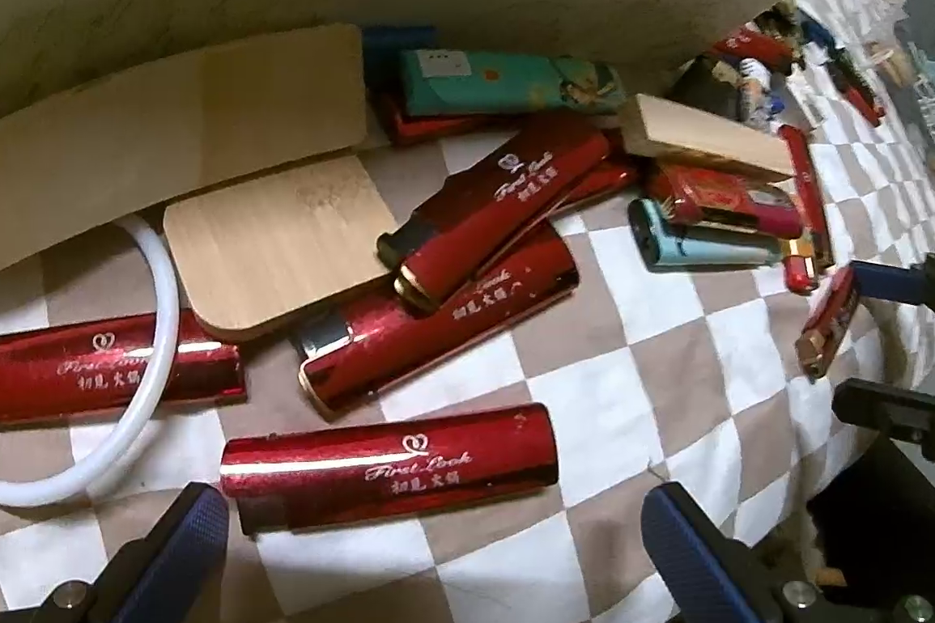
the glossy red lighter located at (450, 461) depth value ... 11 cm
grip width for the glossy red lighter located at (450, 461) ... 2 cm
